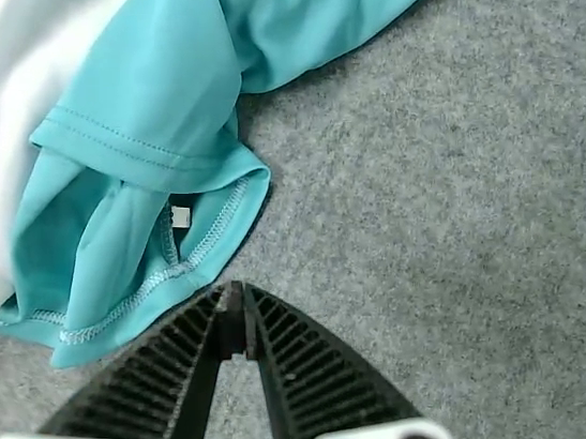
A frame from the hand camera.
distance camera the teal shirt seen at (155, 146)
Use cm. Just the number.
19.8
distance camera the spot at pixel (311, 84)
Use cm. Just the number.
25.5
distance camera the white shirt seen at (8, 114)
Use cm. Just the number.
20.0
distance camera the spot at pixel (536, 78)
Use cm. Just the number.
25.0
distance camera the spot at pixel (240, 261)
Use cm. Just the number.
24.7
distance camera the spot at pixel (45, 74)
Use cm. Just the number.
20.3
